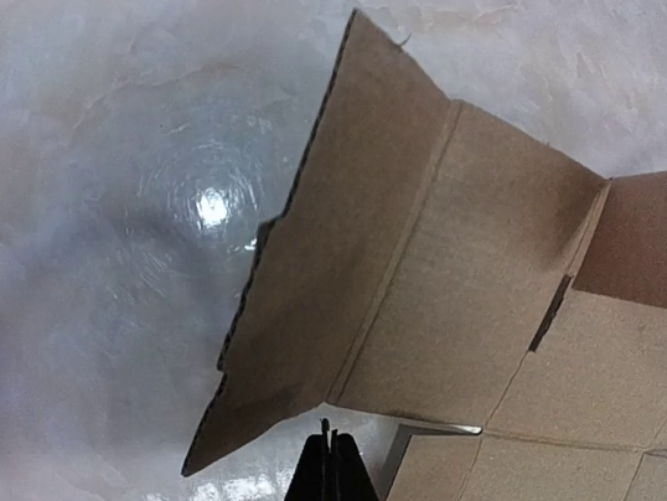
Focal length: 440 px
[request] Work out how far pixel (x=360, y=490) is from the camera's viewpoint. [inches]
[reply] 3 in
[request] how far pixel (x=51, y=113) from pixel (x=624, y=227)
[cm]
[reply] 19 cm
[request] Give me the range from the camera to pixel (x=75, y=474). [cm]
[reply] 12 cm
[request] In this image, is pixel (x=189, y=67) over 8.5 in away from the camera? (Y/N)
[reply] N
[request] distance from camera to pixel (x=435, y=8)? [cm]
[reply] 15 cm
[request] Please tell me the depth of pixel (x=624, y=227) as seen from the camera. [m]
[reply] 0.11 m
